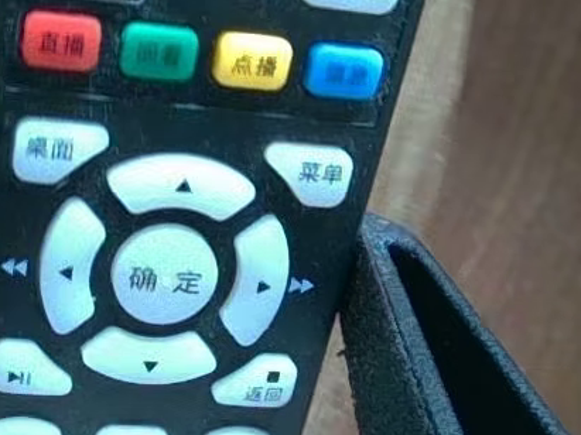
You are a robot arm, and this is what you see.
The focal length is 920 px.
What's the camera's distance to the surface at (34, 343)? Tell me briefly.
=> Approximately 0.113 m.
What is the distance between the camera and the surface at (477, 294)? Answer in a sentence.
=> Its depth is about 0.295 m.
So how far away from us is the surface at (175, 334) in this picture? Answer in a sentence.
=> I'd estimate 0.117 m.
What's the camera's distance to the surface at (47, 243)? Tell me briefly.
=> 0.109 m or so.
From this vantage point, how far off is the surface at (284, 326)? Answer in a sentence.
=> The surface at (284, 326) sits about 0.121 m away.
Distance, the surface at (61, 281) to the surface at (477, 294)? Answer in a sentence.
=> I get 0.202 m.
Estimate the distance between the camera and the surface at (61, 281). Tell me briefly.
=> Somewhere near 0.111 m.
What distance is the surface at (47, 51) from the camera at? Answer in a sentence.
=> Its depth is about 0.103 m.
